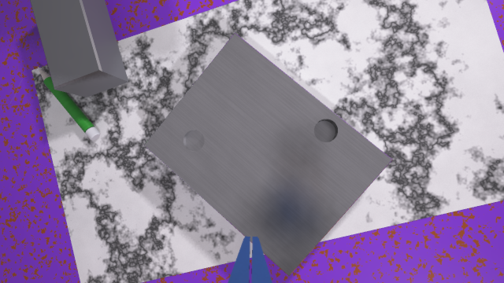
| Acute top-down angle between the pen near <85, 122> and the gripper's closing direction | 47 deg |
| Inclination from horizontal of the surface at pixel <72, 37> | 0 deg |
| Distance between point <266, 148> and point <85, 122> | 7 inches |
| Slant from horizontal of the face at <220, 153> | 0 deg |
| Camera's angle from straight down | 8 deg |
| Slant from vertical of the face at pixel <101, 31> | 0 deg |
